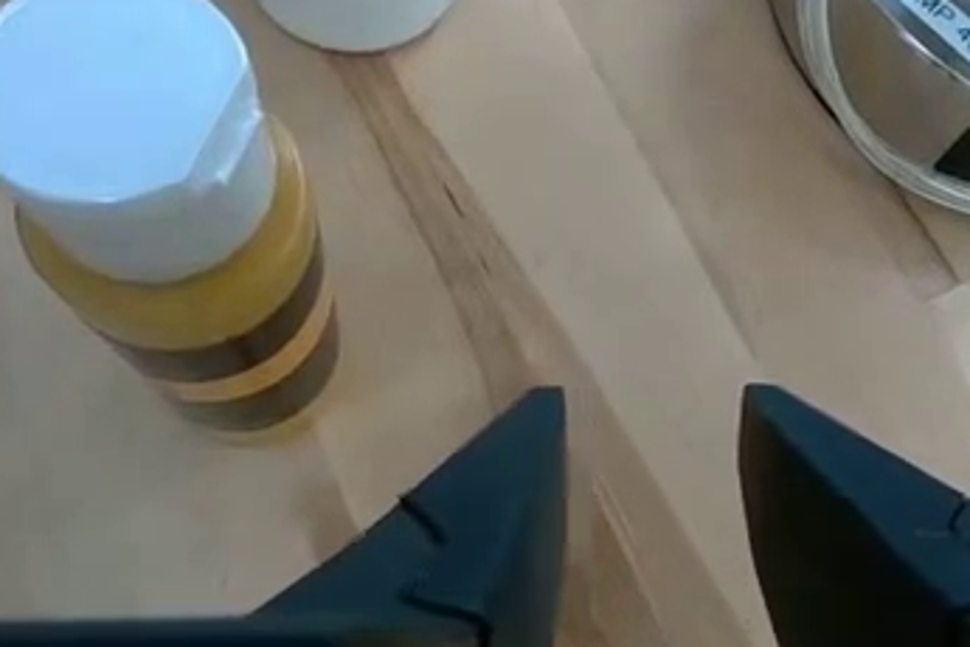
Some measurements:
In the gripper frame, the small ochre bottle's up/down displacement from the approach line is 0.039 m up.
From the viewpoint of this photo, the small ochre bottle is 0.086 m away.
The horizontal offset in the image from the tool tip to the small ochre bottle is 0.054 m left.
